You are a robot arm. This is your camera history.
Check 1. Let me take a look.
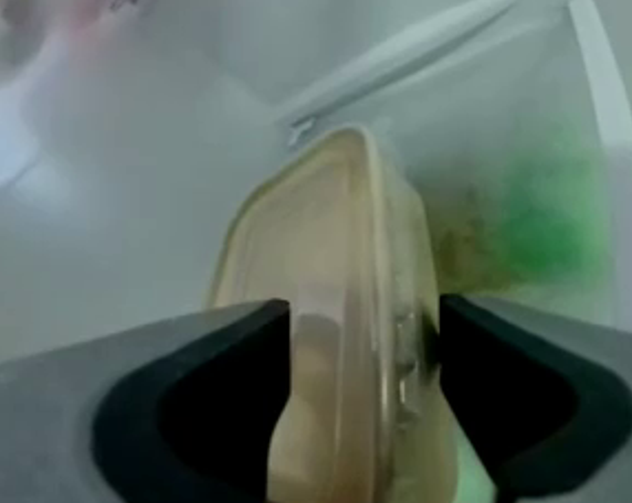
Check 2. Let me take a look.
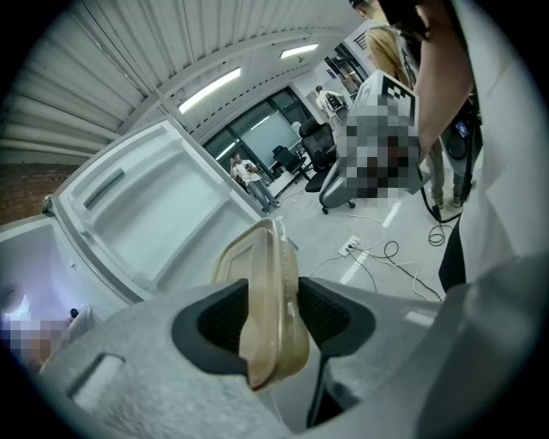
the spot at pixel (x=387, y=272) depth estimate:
70 centimeters.
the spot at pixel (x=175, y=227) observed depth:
30 centimeters.
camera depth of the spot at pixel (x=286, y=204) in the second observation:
294 centimeters.
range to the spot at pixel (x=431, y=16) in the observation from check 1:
15 centimeters.
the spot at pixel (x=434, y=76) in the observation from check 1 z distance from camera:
19 centimeters.
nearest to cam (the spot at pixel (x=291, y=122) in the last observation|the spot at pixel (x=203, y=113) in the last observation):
The spot at pixel (x=203, y=113) in the last observation.
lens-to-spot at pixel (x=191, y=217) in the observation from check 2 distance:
34 centimeters.
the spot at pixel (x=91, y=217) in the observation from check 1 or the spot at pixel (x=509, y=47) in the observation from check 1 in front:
The spot at pixel (x=509, y=47) in the observation from check 1.
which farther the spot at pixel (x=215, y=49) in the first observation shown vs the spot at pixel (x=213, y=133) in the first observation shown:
The spot at pixel (x=213, y=133) in the first observation shown.
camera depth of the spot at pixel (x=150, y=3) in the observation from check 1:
20 centimeters.
